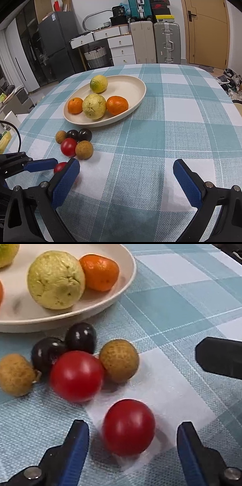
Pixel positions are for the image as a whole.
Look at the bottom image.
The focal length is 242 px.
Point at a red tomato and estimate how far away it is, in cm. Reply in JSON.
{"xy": [129, 427], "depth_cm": 11.8}
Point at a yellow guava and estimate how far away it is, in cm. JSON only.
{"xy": [56, 279], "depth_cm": 16.8}
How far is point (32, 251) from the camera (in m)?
0.263
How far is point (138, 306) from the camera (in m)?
0.228
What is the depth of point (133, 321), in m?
0.212
